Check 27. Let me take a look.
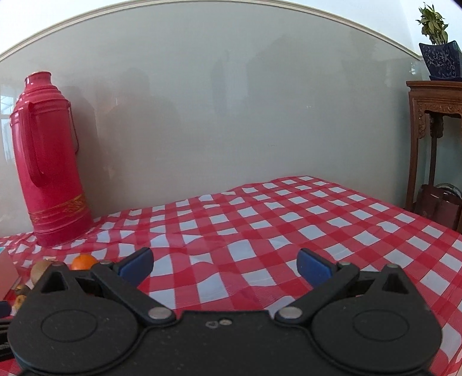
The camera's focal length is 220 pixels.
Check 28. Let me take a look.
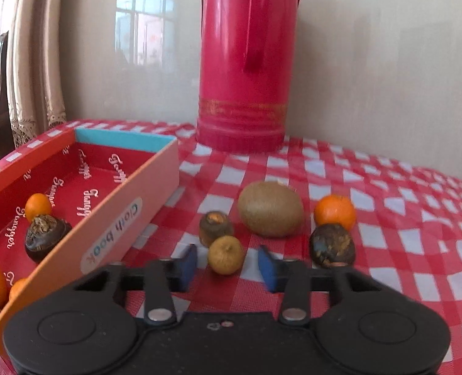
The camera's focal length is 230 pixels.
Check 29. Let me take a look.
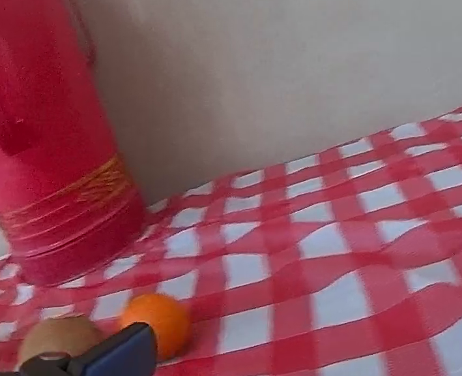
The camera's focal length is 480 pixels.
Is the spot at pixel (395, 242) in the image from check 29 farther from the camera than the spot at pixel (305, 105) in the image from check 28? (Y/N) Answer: N.
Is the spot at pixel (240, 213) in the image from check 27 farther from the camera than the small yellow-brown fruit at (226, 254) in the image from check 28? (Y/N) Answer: Y.
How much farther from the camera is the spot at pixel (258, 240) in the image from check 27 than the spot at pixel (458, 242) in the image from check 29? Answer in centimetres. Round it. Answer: 5 cm.
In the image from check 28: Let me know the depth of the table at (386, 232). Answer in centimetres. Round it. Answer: 20 cm.
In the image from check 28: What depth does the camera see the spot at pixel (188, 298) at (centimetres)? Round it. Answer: 14 cm.
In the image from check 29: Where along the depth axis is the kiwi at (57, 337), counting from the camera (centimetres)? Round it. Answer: 26 cm.
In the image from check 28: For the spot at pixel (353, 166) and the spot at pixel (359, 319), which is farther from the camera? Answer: The spot at pixel (353, 166).
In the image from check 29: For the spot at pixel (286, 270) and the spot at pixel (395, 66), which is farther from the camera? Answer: The spot at pixel (395, 66).
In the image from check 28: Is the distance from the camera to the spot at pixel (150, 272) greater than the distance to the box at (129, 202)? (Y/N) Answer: N.
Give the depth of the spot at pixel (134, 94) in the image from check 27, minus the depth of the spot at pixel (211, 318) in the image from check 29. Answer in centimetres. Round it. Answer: 16 cm.
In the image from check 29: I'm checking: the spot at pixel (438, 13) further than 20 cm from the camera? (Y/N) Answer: Y.
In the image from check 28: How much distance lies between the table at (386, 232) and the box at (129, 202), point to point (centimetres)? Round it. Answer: 25 cm.
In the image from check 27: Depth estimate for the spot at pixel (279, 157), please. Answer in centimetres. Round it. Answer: 59 cm.
